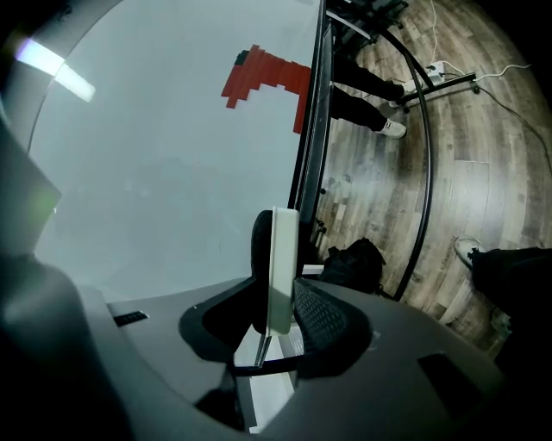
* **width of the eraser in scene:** 0.020 meters
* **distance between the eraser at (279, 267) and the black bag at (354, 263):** 0.669 meters
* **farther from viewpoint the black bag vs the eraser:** the black bag
